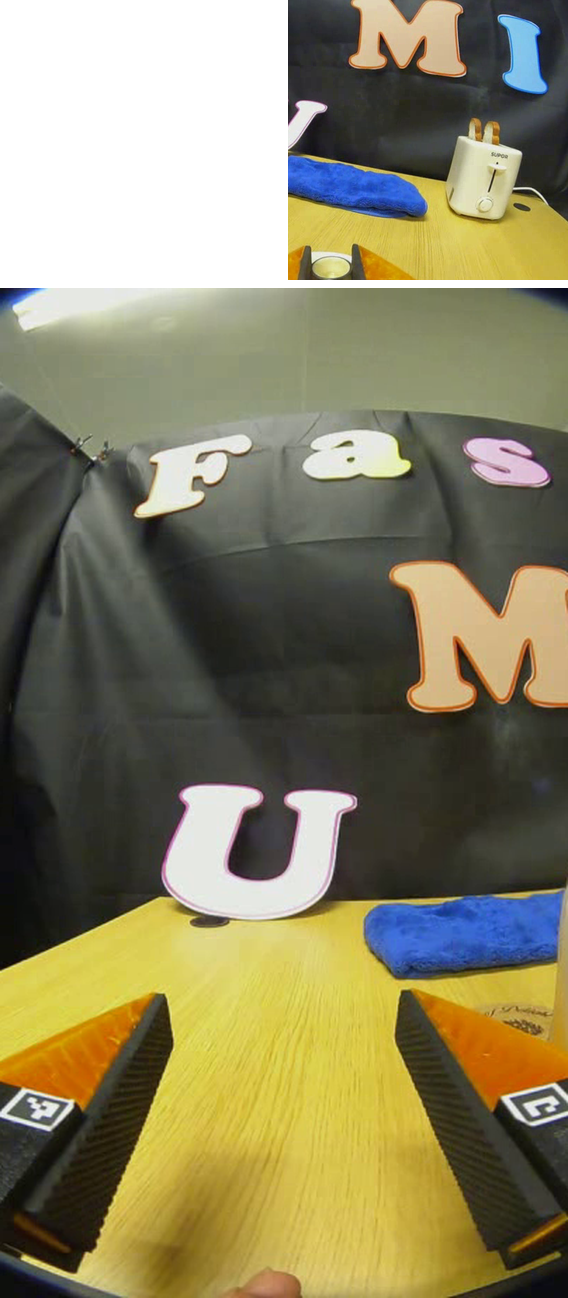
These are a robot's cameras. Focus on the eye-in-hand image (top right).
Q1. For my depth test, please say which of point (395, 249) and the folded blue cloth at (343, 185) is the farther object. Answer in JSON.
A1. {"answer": "folded blue cloth at (343, 185)"}

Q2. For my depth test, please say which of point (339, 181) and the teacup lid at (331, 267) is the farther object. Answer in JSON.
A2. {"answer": "point (339, 181)"}

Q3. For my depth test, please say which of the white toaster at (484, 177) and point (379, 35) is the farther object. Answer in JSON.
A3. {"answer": "point (379, 35)"}

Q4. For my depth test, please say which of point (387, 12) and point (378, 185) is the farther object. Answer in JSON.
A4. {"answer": "point (387, 12)"}

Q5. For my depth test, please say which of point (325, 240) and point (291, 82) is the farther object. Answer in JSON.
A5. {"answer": "point (291, 82)"}

